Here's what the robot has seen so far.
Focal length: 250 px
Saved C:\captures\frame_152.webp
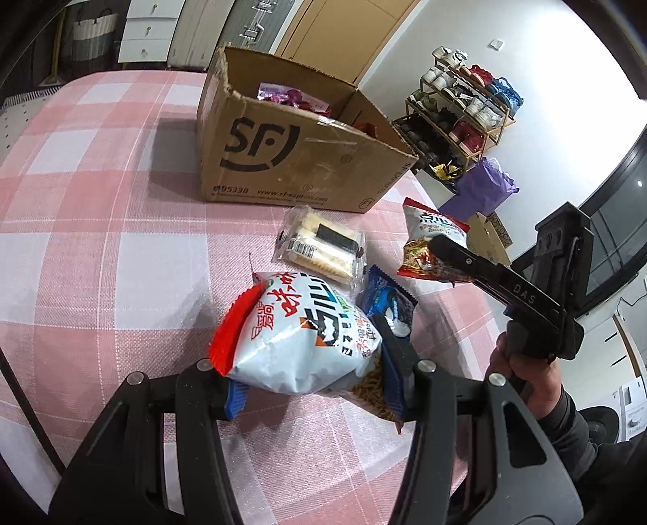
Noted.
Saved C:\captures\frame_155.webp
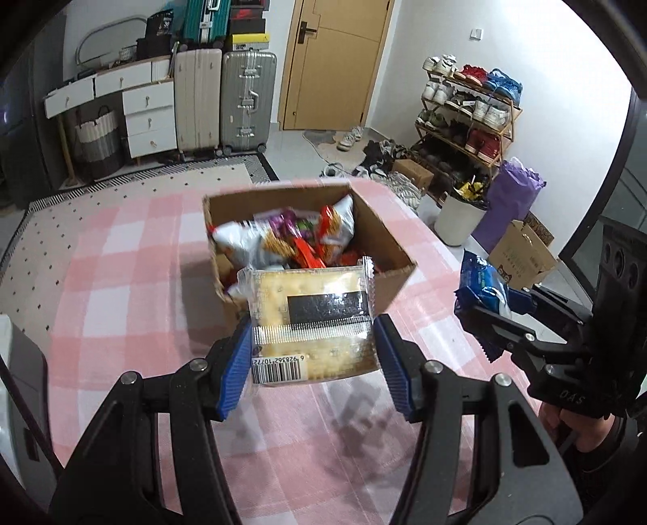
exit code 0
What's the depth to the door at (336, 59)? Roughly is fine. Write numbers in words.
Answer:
sixty-eight inches
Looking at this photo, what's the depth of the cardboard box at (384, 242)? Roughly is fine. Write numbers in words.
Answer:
twelve inches
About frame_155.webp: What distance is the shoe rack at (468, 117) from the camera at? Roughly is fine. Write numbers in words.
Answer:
forty-six inches
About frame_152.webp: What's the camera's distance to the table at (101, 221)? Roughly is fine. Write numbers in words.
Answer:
six inches
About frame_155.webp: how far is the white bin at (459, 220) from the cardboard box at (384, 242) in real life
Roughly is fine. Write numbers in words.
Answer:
forty-five inches
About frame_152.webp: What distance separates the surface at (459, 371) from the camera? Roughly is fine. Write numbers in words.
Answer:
ten inches
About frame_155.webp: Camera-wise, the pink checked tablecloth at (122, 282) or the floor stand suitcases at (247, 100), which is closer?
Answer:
the pink checked tablecloth
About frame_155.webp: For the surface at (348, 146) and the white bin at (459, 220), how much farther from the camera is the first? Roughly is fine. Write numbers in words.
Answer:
twenty-nine inches
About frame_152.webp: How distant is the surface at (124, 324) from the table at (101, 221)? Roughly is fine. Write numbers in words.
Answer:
four inches
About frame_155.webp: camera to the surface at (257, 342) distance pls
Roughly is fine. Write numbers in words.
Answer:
four inches
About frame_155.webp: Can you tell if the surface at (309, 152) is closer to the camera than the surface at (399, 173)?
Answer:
no
